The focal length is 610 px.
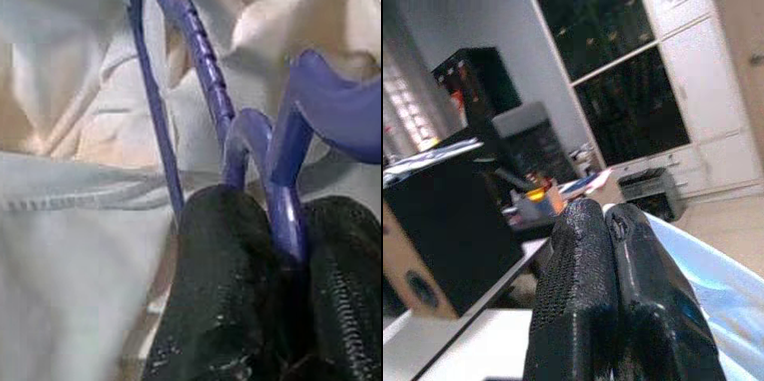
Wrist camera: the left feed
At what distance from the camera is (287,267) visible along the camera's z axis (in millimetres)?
75

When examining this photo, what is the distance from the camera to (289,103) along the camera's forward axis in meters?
0.069

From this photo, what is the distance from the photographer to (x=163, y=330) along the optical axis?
67 mm

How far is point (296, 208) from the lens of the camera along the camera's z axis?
80mm

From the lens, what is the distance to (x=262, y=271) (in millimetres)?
69

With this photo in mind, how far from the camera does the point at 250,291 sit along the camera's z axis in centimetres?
6.6

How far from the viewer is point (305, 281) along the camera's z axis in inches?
2.95

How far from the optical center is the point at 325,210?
0.268 ft

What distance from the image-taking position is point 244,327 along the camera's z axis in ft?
0.203
